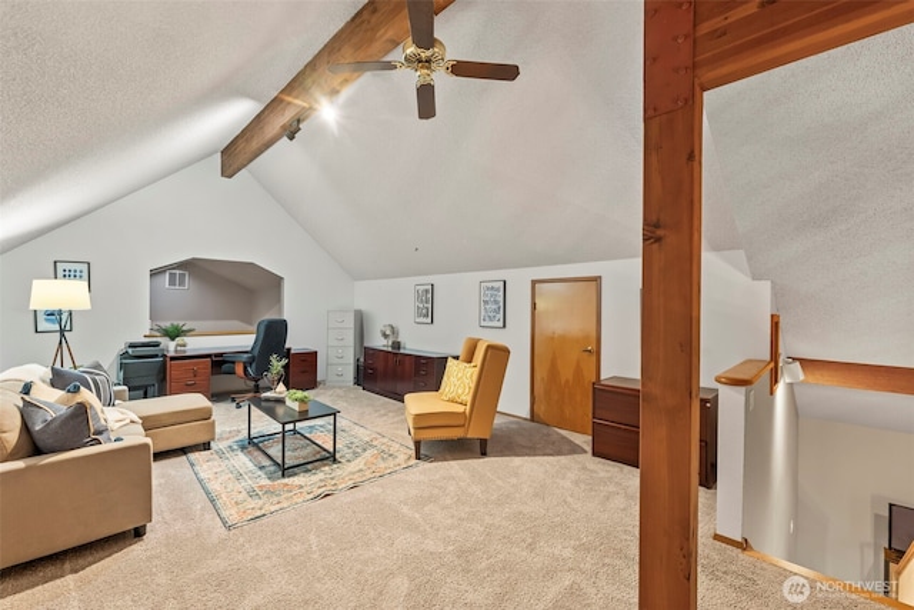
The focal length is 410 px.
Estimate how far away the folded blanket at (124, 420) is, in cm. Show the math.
Endpoints: (106, 420), (141, 420)
Actual size ≈ 26.3 cm
Apparent size = 141 - 106 = 35 px
Distance = focal length * actual size / apparent size = 410 * 26.3 / 35 = 308.1 cm
